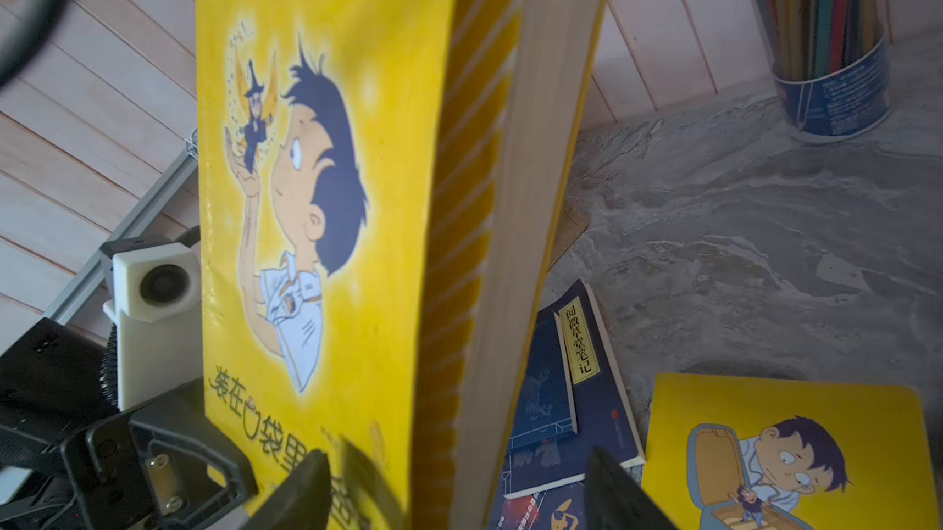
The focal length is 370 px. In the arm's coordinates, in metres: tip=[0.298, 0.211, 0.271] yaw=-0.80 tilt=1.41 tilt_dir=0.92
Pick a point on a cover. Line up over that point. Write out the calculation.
Cover: pixel (808, 509)
Where the gripper would land: (462, 470)
Error right in the picture ≈ 0.052 m
Error up in the picture ≈ 0.041 m (measured parallel to the ground, though from here the point appears below the landing spot)
Picture right, in the arm's axes = (cos(yaw), sin(yaw)) = (cos(-0.80), sin(-0.80)) = (0.697, -0.717)
Picture up, in the arm's axes = (-sin(yaw), cos(yaw)) = (0.717, 0.697)
Move = error right × picture right + error up × picture up = 0.052 × (0.697, -0.717) + 0.041 × (0.717, 0.697) = (0.066, -0.009) m
Goal = tip + move = (0.298, 0.211) + (0.066, -0.009) = (0.364, 0.202) m
Length of the move = √(0.066² + (-0.009)²) = 0.067 m
Already lined up (within 0.02 m)? 0.067 ≥ 0.02, so no
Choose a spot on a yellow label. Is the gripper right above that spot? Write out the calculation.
Yellow label: pixel (584, 366)
Where the gripper would land: (462, 470)
Error right in the picture ≈ -0.051 m (measured parallel to the ground, though from here the point appears right of the landing spot)
Error up in the picture ≈ 0.181 m
Picture right, in the arm's axes = (cos(yaw), sin(yaw)) = (cos(-0.80), sin(-0.80)) = (0.697, -0.717)
Picture up, in the arm's axes = (-sin(yaw), cos(yaw)) = (0.717, 0.697)
Move = error right × picture right + error up × picture up = -0.051 × (0.697, -0.717) + 0.181 × (0.717, 0.697) = (0.094, 0.163) m
Goal = tip + move = (0.298, 0.211) + (0.094, 0.163) = (0.392, 0.374) m
Length of the move = √(0.094² + 0.163²) = 0.188 m
Lined up (within 0.02 m)? 0.188 ≥ 0.02, so no
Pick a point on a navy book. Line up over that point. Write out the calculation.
Navy book: pixel (544, 466)
Where the gripper would land: (462, 470)
Error right in the picture ≈ -0.113 m (measured parallel to the ground, though from here the point appears right of the landing spot)
Error up in the picture ≈ 0.109 m
Picture right, in the arm's axes = (cos(yaw), sin(yaw)) = (cos(-0.80), sin(-0.80)) = (0.697, -0.717)
Picture up, in the arm's axes = (-sin(yaw), cos(yaw)) = (0.717, 0.697)
Move = error right × picture right + error up × picture up = -0.113 × (0.697, -0.717) + 0.109 × (0.717, 0.697) = (-0.001, 0.157) m
Goal = tip + move = (0.298, 0.211) + (-0.001, 0.157) = (0.297, 0.368) m
Length of the move = √((-0.001)² + 0.157²) = 0.157 m
Already lined up (within 0.02 m)? 0.157 ≥ 0.02, so no
